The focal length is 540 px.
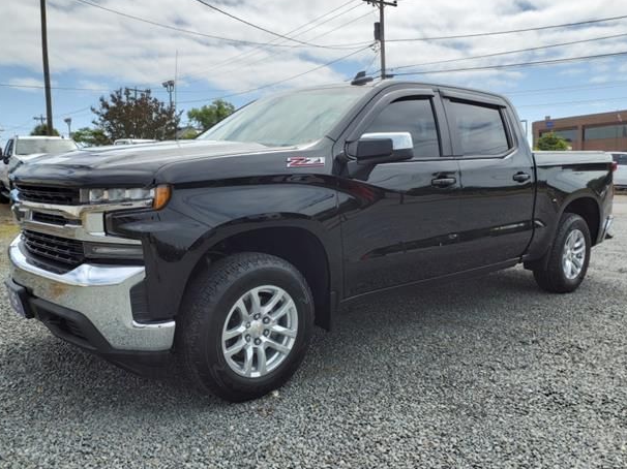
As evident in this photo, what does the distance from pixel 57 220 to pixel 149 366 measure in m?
0.88

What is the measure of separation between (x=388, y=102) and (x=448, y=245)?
1089 millimetres

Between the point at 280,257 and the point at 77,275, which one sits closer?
the point at 77,275

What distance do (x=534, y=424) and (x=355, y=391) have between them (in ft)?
3.06

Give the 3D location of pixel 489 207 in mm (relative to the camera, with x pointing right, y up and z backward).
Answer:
(1342, 209, -4154)

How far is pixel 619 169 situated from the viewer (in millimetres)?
20554

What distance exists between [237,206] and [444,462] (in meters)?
1.53

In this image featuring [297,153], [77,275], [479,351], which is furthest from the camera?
[479,351]

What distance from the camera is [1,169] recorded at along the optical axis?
1448 cm

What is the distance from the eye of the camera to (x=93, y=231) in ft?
8.31

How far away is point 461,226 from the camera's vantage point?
3943mm

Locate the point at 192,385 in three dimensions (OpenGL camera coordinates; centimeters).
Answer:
(-67, -84, -301)

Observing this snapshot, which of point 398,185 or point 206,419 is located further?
point 398,185

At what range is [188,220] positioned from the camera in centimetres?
260

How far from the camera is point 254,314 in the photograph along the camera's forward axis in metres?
2.88

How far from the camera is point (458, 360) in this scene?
351cm

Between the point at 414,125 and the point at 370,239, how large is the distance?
960 millimetres

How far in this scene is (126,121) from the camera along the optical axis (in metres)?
26.1

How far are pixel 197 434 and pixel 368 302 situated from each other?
4.59 ft

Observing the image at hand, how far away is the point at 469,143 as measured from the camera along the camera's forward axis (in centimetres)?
416

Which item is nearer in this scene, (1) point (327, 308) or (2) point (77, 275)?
(2) point (77, 275)

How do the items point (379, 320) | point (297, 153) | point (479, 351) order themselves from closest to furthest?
point (297, 153) → point (479, 351) → point (379, 320)

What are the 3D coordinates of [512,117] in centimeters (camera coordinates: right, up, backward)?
(175, 103, -480)
